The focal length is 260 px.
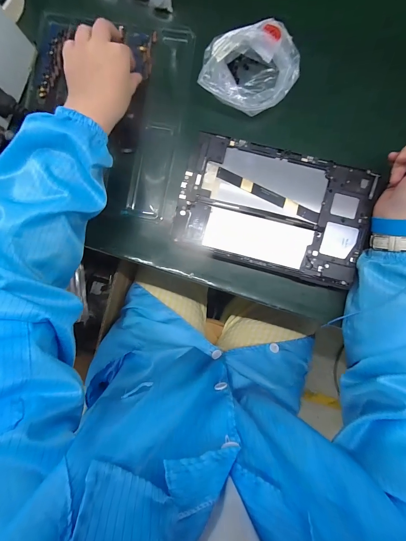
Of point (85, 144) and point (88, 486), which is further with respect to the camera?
point (85, 144)

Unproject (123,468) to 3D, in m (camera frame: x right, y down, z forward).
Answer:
(-0.057, 0.140, 0.181)

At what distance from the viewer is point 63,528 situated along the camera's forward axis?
150mm

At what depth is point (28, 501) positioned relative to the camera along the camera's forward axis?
0.492 feet

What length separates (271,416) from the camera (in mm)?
332

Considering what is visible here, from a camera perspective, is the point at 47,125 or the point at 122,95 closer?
the point at 47,125

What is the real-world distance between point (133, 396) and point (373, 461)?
255 millimetres

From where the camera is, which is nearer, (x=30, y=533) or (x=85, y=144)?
(x=30, y=533)

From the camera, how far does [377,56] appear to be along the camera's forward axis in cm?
36.8

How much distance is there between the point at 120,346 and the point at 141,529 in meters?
0.343

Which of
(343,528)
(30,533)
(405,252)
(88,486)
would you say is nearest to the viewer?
(30,533)

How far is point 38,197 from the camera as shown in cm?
25.1

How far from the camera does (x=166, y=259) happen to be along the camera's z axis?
0.362 m

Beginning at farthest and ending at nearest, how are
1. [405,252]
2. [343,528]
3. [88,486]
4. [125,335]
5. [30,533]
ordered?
[125,335] > [405,252] > [343,528] > [88,486] > [30,533]

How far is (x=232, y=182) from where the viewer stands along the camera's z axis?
33.6cm

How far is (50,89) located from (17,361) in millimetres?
382

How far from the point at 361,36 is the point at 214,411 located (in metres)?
0.559

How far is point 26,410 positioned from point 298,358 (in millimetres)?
490

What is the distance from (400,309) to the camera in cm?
29.3

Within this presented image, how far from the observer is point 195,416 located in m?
0.296

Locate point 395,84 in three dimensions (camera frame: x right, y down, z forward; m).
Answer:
(0.271, -0.261, 0.359)

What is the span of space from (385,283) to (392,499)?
0.672ft

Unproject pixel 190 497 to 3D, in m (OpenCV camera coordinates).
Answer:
(-0.009, 0.174, 0.196)
